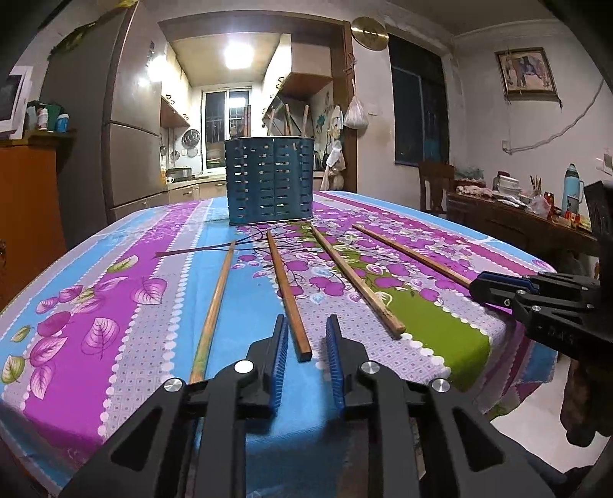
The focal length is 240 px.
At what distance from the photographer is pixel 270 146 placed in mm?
327

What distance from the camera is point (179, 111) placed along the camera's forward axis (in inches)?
82.62

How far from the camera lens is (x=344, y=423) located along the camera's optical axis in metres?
0.078

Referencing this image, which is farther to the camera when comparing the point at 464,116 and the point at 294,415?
the point at 464,116

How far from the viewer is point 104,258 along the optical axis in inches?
9.53

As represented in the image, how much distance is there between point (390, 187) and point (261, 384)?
6.206 ft

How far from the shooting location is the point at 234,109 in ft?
9.974

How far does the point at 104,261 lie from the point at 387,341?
13.50 inches

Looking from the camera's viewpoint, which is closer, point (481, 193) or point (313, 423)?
point (313, 423)

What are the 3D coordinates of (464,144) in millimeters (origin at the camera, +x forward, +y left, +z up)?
(1799, -1627, 1192)

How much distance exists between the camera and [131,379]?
0.283ft

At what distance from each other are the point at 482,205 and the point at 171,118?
3.192 metres

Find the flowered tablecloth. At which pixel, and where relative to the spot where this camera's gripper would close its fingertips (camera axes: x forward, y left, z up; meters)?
(127, 307), offset (0.015, 0.142, -0.002)

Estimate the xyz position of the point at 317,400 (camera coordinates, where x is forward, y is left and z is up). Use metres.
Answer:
(0.089, -0.005, -0.060)

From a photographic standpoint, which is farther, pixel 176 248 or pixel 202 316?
pixel 176 248

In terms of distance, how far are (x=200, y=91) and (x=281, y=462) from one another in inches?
160.47

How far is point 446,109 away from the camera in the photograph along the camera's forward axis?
5.684 feet

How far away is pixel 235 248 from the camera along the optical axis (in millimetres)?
267
